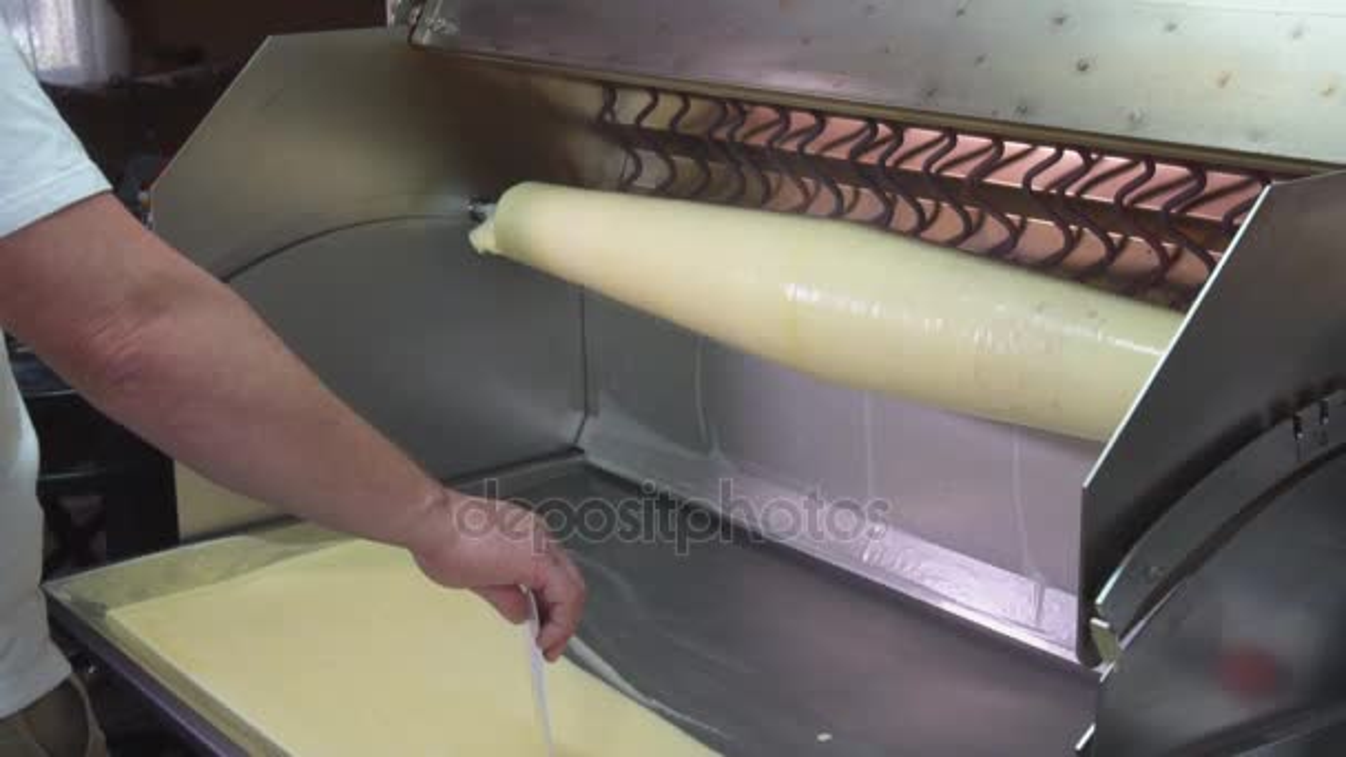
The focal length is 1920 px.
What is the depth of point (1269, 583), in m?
1.37
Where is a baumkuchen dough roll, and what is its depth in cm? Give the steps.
Position in the image: (851, 304)
Edge pixels: (492, 218), (1150, 370)
Apparent span = √((1150 − 492)² + (370 − 218)²) = 675 px
Physical span ≈ 55.4 cm
Depth = focal length × physical span / apparent span = 1920 × 55.4 / 675 = 157.6 cm
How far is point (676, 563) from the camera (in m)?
1.95
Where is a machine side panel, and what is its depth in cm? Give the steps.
Position in the image: (388, 237)
Edge pixels: (255, 60), (552, 450)
Apparent span = √((552 − 255)² + (450 − 60)²) = 490 px
Physical span ≈ 50.3 cm
Depth = focal length × physical span / apparent span = 1920 × 50.3 / 490 = 197.1 cm
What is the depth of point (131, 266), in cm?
126.6
